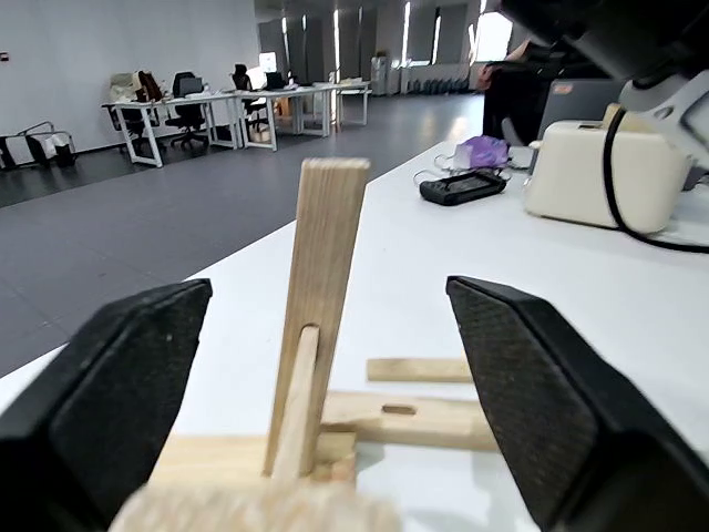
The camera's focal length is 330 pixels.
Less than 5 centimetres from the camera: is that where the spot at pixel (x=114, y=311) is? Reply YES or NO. NO
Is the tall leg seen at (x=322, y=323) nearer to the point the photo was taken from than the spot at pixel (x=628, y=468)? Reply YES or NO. NO
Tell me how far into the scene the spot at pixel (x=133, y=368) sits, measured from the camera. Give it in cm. 6.4 centimetres
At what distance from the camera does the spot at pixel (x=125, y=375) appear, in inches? 2.4 inches
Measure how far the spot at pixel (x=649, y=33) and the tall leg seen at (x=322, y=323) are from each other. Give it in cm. 17.6 centimetres
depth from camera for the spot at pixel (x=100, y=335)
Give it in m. 0.060 metres
